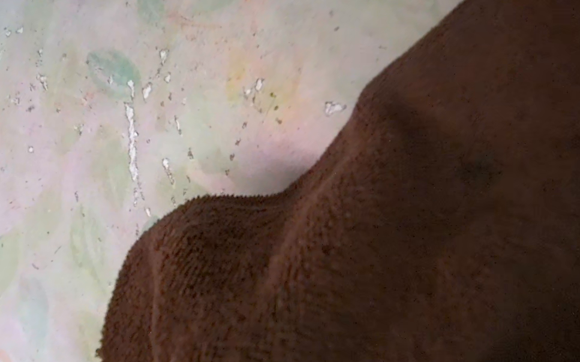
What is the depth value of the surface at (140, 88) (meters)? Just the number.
0.173
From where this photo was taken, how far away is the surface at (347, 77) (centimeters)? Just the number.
14.7
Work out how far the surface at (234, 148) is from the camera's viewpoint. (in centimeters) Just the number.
15.7
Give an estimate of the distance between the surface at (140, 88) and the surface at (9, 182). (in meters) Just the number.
0.095
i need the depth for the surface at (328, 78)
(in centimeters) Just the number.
14.9
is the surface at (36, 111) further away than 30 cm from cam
no
